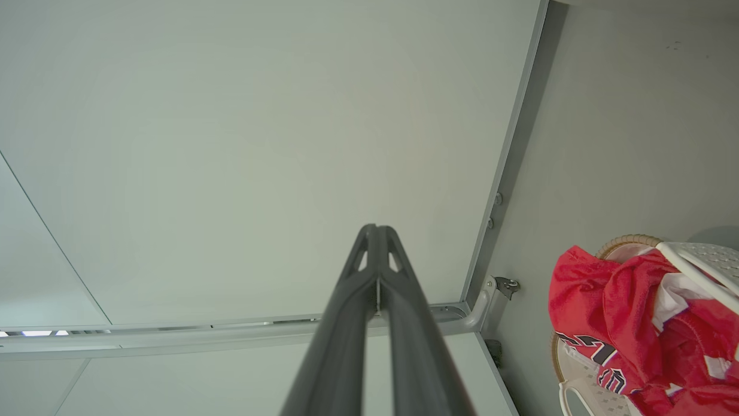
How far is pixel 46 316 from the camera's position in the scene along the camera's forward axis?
2.755 ft

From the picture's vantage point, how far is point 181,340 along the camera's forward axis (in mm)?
848

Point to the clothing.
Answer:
(619,312)

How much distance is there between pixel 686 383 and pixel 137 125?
0.98 metres

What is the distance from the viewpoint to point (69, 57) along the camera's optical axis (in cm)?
53.5

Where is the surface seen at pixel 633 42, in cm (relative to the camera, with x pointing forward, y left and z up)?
(47.1, -43.9, 27.6)

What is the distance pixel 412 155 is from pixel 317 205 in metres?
0.28

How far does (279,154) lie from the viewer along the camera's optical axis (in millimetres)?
696

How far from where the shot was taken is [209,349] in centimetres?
83.1

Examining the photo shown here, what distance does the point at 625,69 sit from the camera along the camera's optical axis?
489 mm

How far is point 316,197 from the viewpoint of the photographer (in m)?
0.76

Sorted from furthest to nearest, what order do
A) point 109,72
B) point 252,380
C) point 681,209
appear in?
point 252,380, point 109,72, point 681,209

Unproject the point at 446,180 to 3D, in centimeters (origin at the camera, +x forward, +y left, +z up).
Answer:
(77.3, -20.3, 7.2)

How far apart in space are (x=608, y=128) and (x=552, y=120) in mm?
153

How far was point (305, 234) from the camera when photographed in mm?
820

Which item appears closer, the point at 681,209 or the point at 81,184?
the point at 681,209

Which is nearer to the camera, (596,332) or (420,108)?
(596,332)

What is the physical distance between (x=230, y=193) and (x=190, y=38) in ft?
1.11
